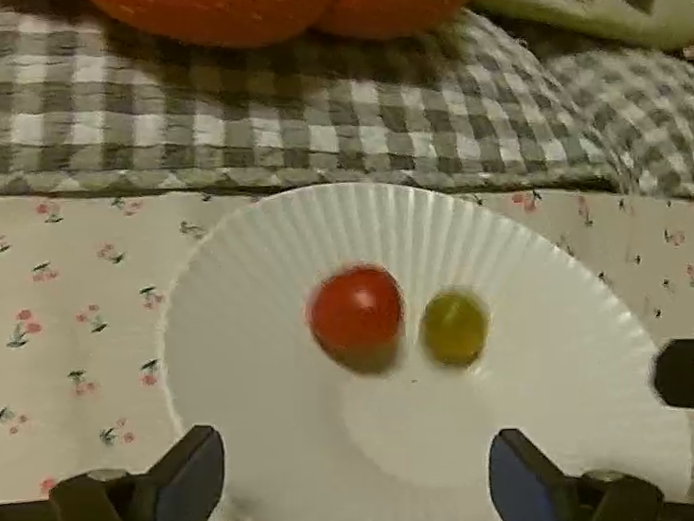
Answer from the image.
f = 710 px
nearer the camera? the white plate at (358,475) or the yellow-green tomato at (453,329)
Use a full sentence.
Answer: Of the two, the white plate at (358,475) and the yellow-green tomato at (453,329), the one nearest the camera is the white plate.
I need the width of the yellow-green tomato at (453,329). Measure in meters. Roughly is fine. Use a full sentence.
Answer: To fit around the yellow-green tomato at (453,329), the fingers should spread 0.03 m.
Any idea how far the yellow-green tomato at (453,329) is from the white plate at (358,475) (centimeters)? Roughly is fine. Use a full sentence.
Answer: The 3D distance between the yellow-green tomato at (453,329) and the white plate at (358,475) comes to 8 cm.
